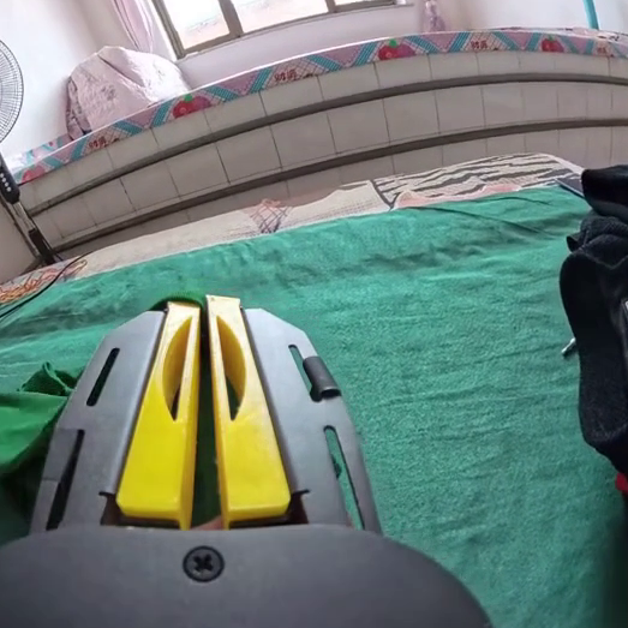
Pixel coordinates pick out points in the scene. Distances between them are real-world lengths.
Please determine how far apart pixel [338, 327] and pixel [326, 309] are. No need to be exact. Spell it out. five centimetres
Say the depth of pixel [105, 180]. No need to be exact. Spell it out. one hundred fifty-three centimetres
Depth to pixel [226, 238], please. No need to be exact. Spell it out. ninety-five centimetres
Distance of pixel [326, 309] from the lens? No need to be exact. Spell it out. sixty-one centimetres
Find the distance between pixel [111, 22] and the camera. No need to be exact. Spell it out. two hundred fifty-seven centimetres
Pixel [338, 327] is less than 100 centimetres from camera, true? yes
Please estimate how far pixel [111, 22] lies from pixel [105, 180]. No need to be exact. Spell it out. three hundred seven centimetres
